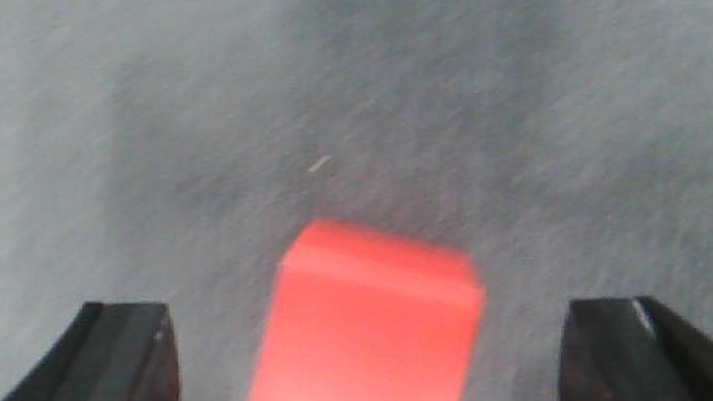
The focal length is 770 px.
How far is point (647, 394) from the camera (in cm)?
9.6
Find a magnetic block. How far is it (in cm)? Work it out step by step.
Pixel: (375, 313)
Endpoints: (266, 334), (462, 382)
Apparent size = √((462 - 266)² + (382 - 334)²) = 202 px
Real size ≈ 3.5 cm
Depth = focal length × real size / apparent size = 770 × 3.5 / 202 = 13.3 cm
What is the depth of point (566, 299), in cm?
16.7
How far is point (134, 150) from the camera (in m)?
0.169
